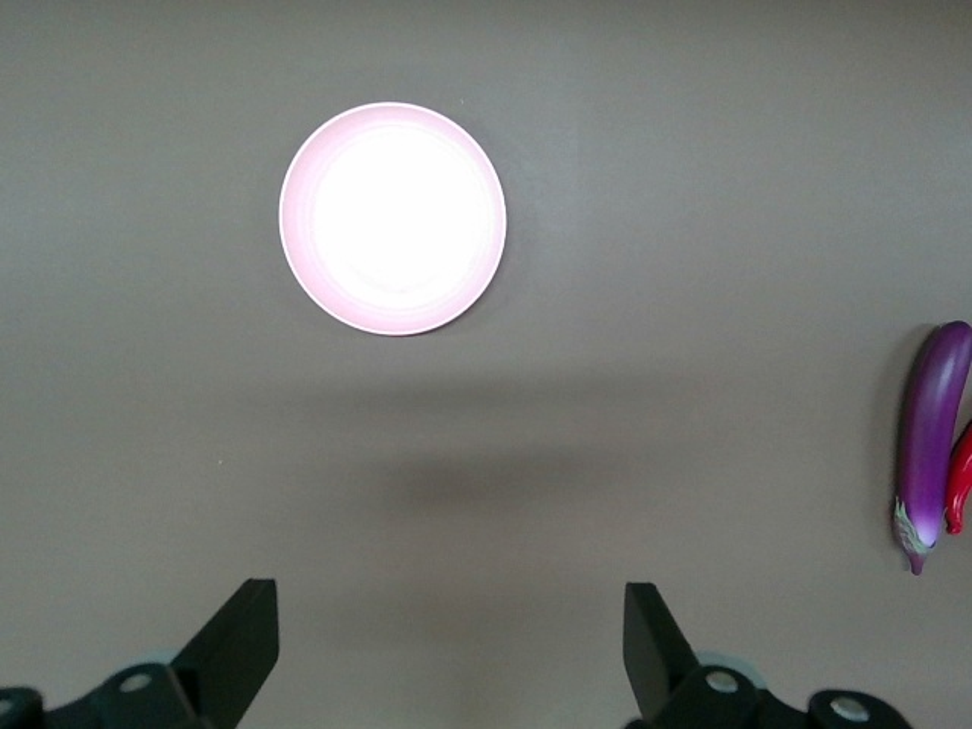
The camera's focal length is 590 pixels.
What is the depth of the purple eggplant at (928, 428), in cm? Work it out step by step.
Actual size ≈ 22.5 cm
Edges: (906, 553), (948, 324)
Apparent size = √((948 - 906)² + (553 - 324)²) = 233 px
Depth = focal length · actual size / apparent size = 590 · 22.5 / 233 = 57.0 cm
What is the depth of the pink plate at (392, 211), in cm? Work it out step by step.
Actual size ≈ 19.8 cm
Edges: (392, 104), (392, 334)
Apparent size = 334 - 104 = 230 px
Depth = focal length · actual size / apparent size = 590 · 19.8 / 230 = 50.8 cm
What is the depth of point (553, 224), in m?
0.534
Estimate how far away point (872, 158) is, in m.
0.525
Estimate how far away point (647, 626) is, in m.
0.125
